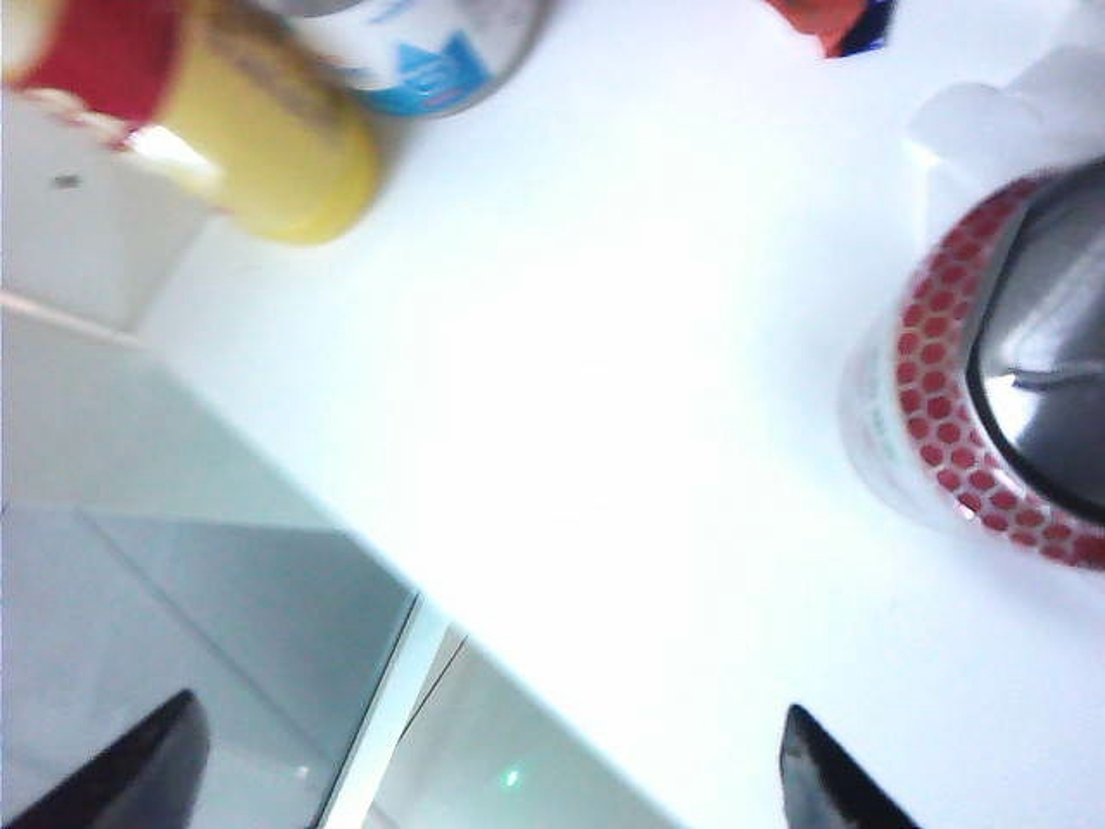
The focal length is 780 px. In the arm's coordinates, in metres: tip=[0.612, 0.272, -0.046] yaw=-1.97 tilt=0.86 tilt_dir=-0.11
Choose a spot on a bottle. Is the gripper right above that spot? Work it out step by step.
Bottle: pixel (197, 87)
Going straight down, the gripper lands at: (688, 669)
Offset right in the image: about -0.115 m
Offset up in the image: about 0.150 m
Image right, in the arm's axes = (cos(yaw), sin(yaw)) = (cos(-1.97), sin(-1.97)) = (-0.389, -0.921)
Image up, in the arm's axes = (-sin(yaw), cos(yaw)) = (0.921, -0.389)
Move = offset right * image right + offset up * image up = -0.115 * (-0.389, -0.921) + 0.150 * (0.921, -0.389) = (0.183, 0.048) m
New position = tip + move = (0.612, 0.272) + (0.183, 0.048) = (0.795, 0.320) m
Distance to move = sqrt(0.183^2 + 0.048^2) = 0.189 m
Lined up (within 0.02 m)? 0.189 >= 0.02, so no
